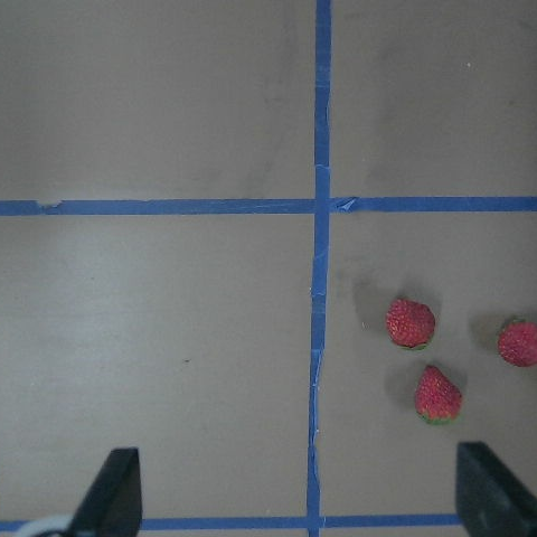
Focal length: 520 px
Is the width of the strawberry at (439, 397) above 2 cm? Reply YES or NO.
YES
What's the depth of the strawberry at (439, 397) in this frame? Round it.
Looks like 35 cm.
